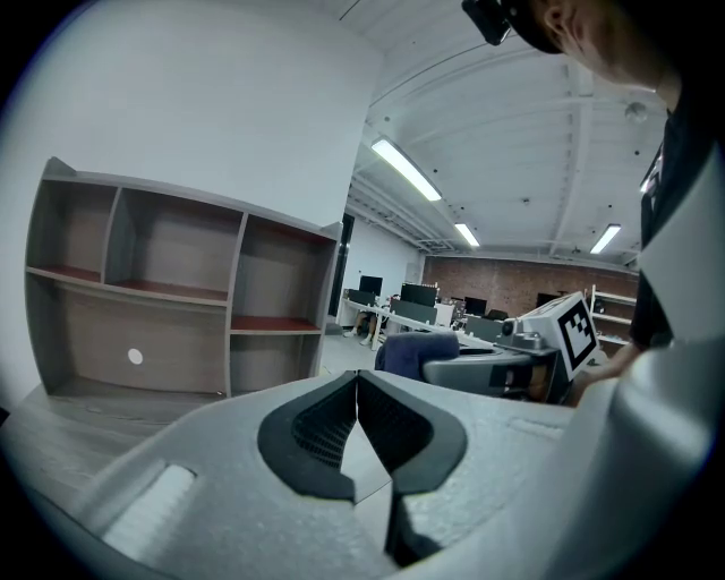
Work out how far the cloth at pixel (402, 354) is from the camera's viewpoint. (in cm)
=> About 15.5 centimetres.
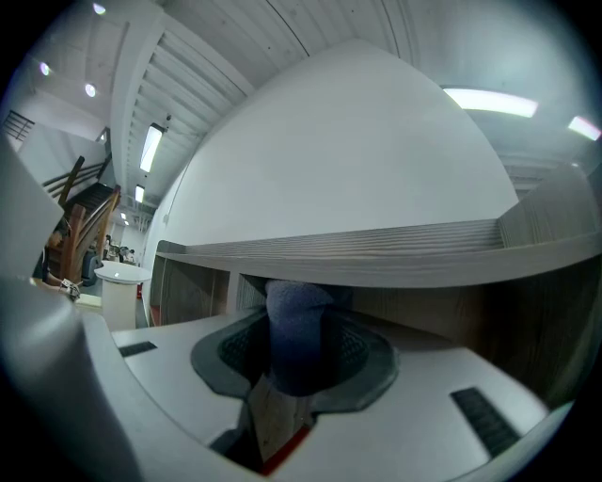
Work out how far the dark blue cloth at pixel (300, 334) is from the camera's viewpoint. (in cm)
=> About 7.6 centimetres.
